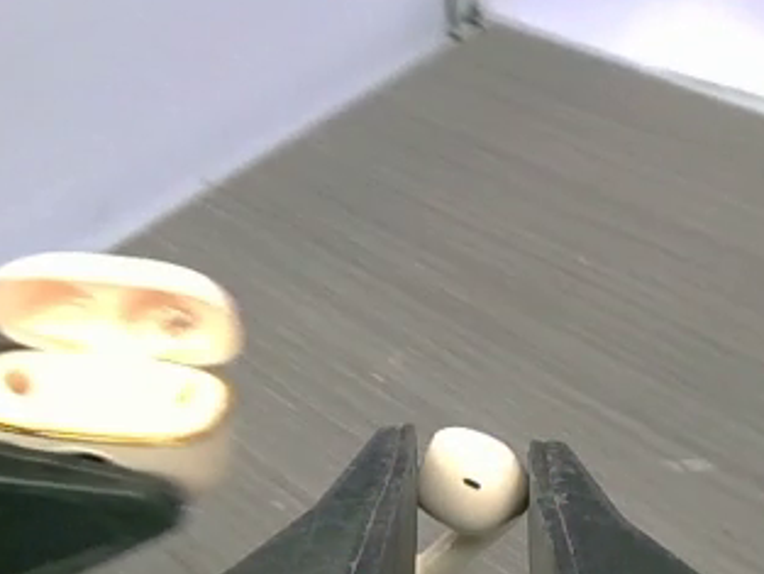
Prompt: Is the cream charging case at column 123, row 335 small enough across to fit a 100 mm opening? (Y/N)
Response: Y

Prompt: Estimate the distance between the camera and the cream charging case at column 123, row 335. In mm, please. Roughly is fine.
Response: 206

